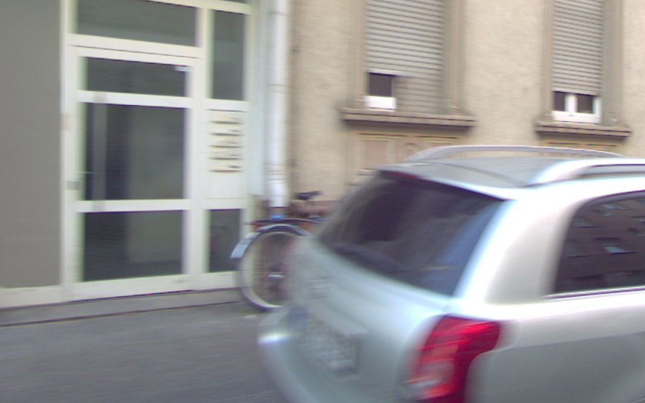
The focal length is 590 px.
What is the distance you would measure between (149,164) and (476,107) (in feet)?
12.6

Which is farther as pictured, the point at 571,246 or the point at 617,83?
the point at 617,83

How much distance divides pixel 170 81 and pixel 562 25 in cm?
486

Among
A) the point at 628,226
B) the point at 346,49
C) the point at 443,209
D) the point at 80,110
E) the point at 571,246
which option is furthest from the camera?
the point at 346,49

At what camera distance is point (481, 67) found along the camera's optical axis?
6.35 meters

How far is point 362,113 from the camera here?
5.78 meters

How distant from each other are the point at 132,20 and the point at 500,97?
384 centimetres

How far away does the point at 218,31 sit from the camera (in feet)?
20.1

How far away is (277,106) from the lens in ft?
18.0

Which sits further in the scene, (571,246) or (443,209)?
(571,246)

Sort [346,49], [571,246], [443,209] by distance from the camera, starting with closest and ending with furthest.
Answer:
[443,209]
[571,246]
[346,49]

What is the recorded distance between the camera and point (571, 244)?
134 inches

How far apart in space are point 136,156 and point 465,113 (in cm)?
379

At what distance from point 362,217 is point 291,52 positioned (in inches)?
136

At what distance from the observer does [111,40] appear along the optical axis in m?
5.40

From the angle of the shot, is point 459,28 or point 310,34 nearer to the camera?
point 310,34

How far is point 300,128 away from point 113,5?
6.42 ft

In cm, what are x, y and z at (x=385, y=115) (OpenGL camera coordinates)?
(64, 83, -586)

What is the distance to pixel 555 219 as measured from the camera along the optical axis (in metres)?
2.06

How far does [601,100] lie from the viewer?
7.19 metres

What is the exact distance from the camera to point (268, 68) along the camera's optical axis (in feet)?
18.0

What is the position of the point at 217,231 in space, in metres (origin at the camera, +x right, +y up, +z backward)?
(-1.18, -0.32, -7.15)

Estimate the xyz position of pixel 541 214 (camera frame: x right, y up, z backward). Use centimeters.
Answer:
(81, -5, -208)
